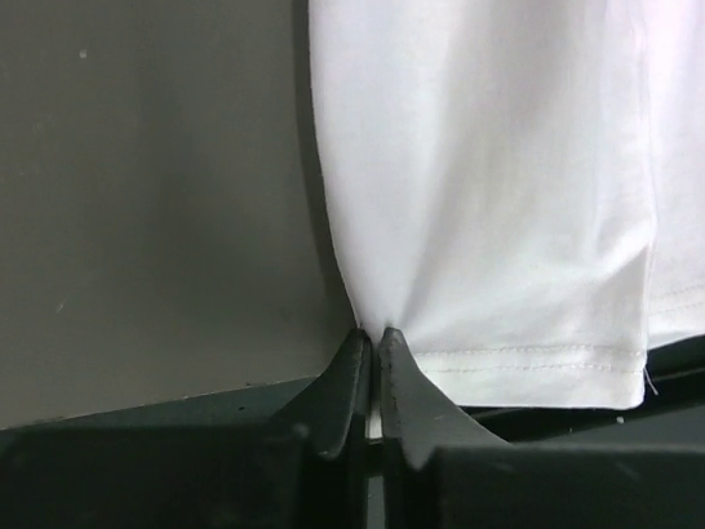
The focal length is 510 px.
Pixel (540, 432) is farther from the camera than pixel (555, 223) by 3.6 cm.
Pixel (555, 223) and pixel (493, 41) are 5.3 cm apart.
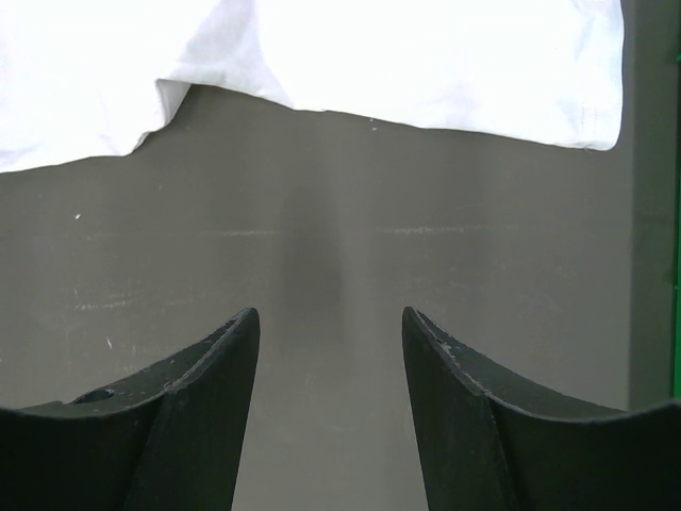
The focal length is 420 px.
Pixel (139, 224) and pixel (417, 334) are 17.5 cm apart.
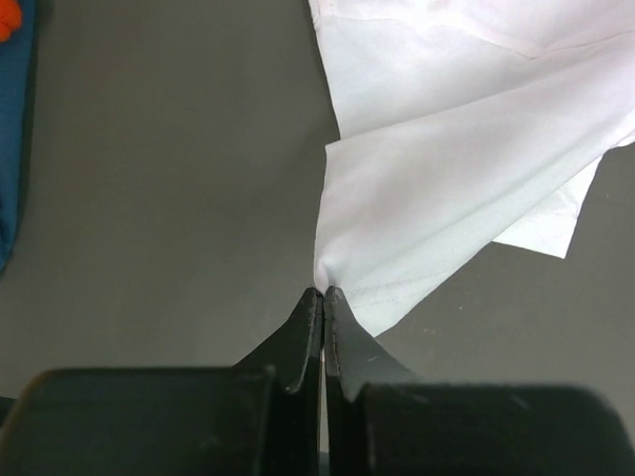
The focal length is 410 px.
Pixel (25, 62) and pixel (538, 30) are 22.9 cm apart.
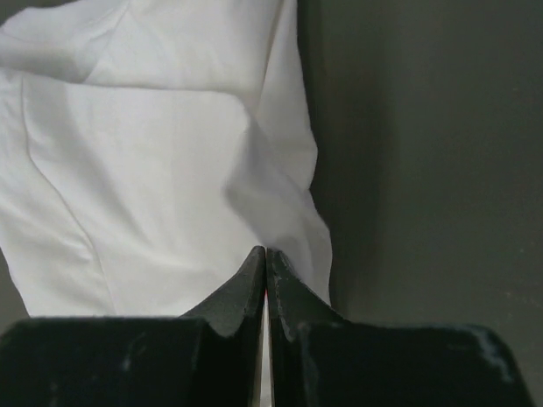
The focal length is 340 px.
Pixel (44, 204) and pixel (302, 11) are 17.3 cm apart.
